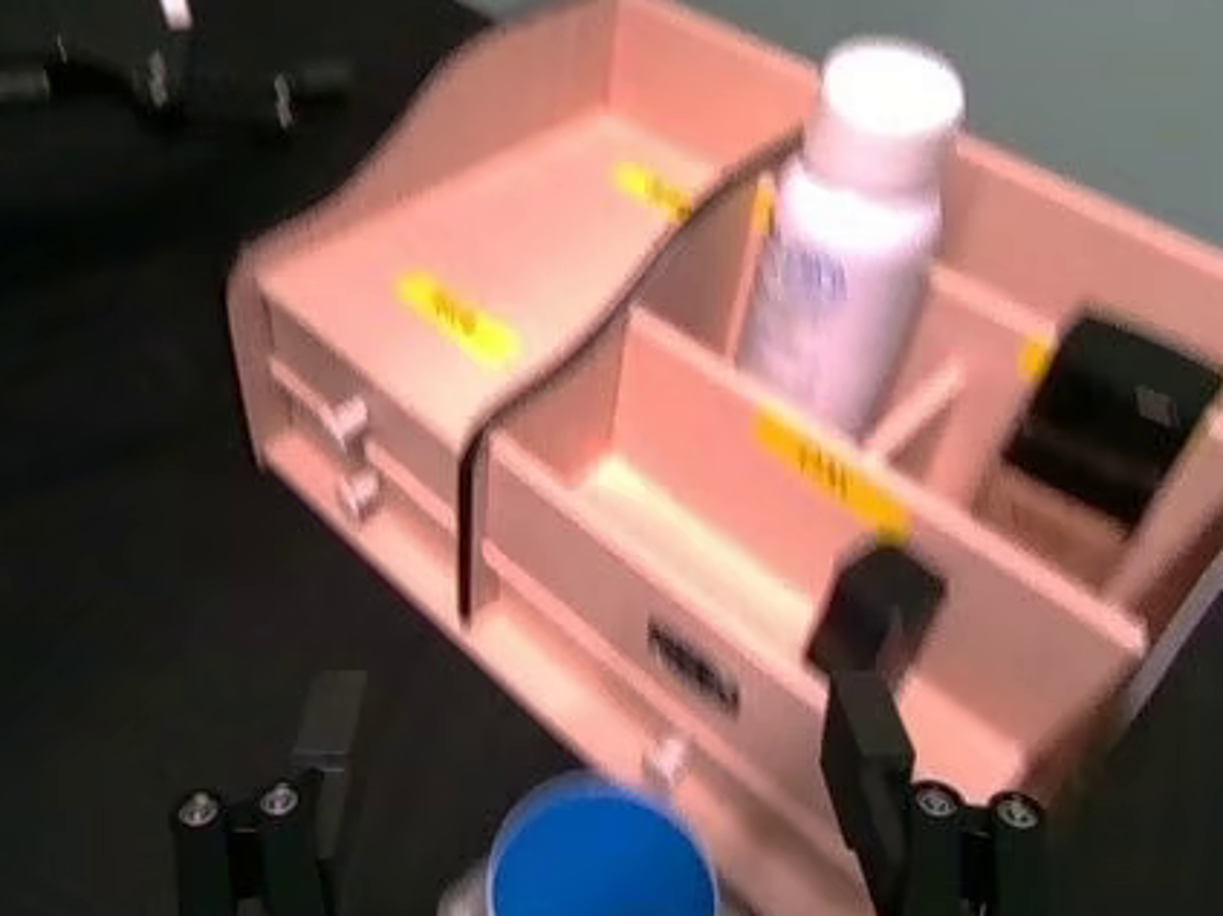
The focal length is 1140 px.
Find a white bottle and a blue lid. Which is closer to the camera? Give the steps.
White bottle: at (837, 296), depth ≈ 29.4 cm
Blue lid: at (594, 859), depth ≈ 26.7 cm
Comparison: 26.7 < 29.4
Closer to the camera: blue lid
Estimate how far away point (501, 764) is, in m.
0.341
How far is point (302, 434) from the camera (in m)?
0.421
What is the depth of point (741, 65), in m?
0.406
